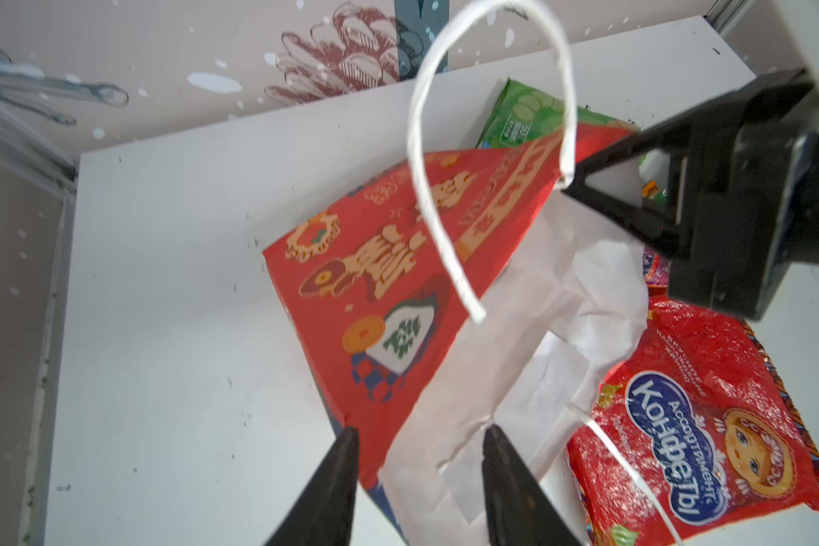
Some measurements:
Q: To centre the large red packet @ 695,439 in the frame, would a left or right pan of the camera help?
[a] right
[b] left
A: [a] right
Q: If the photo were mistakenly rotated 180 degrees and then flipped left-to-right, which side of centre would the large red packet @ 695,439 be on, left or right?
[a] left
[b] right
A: [b] right
